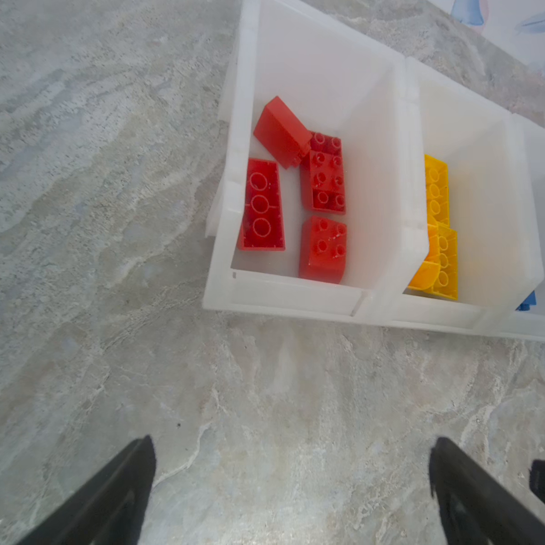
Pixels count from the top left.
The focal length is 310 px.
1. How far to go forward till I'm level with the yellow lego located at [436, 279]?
about 0.178 meters
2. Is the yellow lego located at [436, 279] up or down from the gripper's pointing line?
down
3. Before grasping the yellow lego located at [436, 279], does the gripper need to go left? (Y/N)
N
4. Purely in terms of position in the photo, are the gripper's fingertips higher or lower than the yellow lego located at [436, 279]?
lower
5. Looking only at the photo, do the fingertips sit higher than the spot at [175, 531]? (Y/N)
Y
